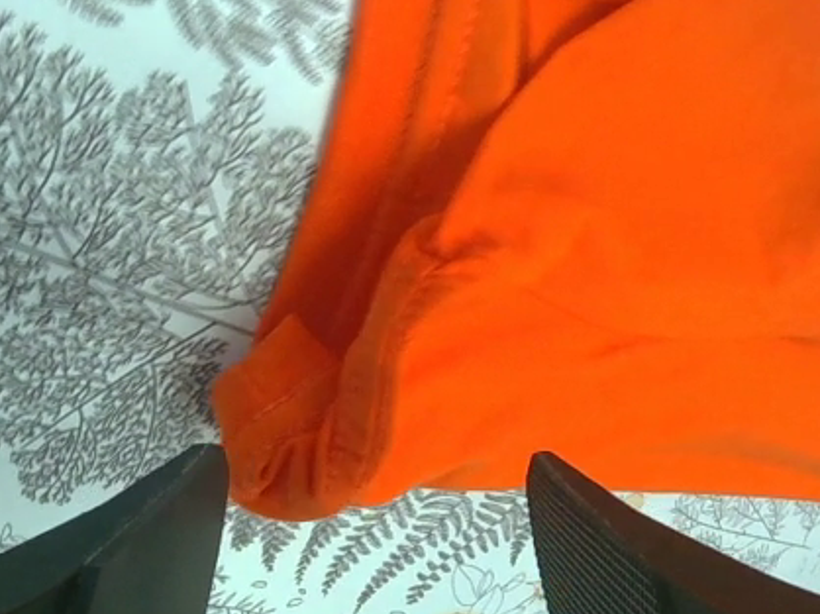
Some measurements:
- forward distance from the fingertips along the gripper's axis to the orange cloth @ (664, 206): 9.6 centimetres
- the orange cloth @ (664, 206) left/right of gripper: right
